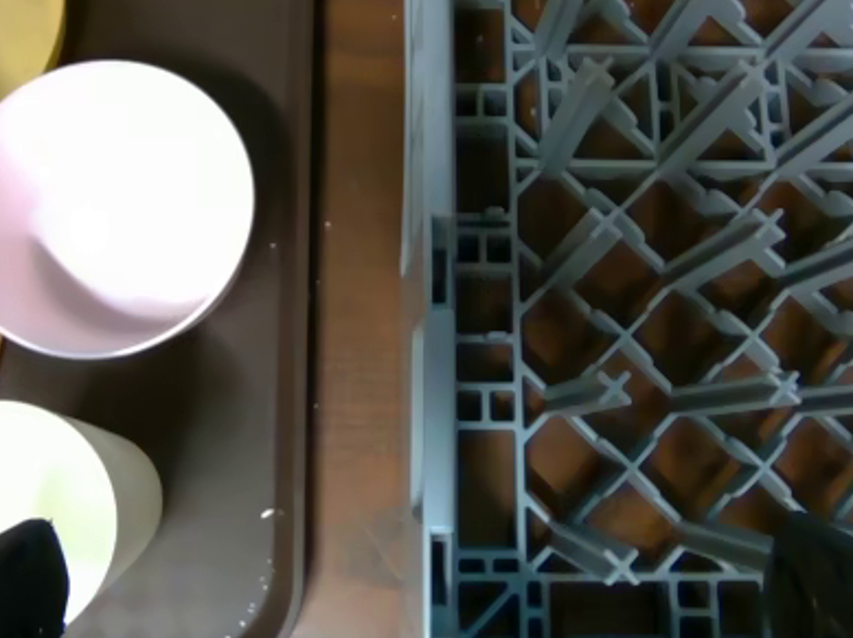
How far are you from the brown serving tray at x=301, y=367? Measure from the fingertips.
21.4 cm
